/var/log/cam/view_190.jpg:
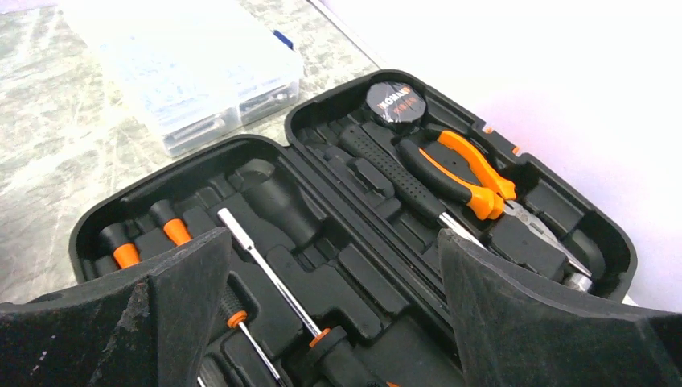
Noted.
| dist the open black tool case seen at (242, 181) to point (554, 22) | 26 cm |
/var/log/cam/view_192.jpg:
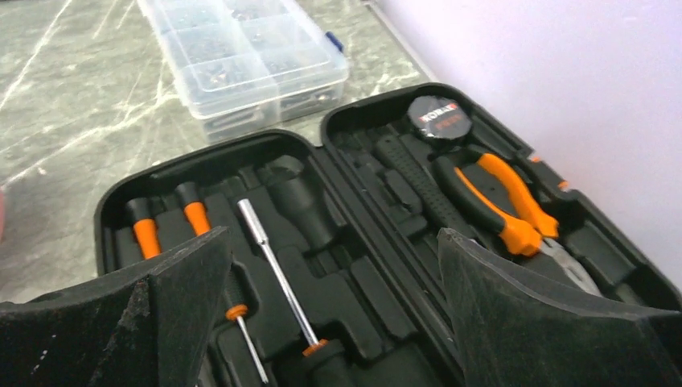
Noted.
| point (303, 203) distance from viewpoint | 25 cm |
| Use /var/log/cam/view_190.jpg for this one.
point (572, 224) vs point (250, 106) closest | Point (572, 224) |
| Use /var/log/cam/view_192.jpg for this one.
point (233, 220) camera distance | 22 cm |
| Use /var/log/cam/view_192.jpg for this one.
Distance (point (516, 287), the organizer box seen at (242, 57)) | 28 cm |
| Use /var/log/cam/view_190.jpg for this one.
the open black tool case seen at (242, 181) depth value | 26 cm |
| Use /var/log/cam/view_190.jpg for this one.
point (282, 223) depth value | 24 cm |
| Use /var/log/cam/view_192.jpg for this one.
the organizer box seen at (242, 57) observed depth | 29 cm |
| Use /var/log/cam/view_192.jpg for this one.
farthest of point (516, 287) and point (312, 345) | Point (312, 345) |
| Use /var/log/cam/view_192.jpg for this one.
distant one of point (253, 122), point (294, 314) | Point (253, 122) |
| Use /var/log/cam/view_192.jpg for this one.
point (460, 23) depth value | 36 cm |
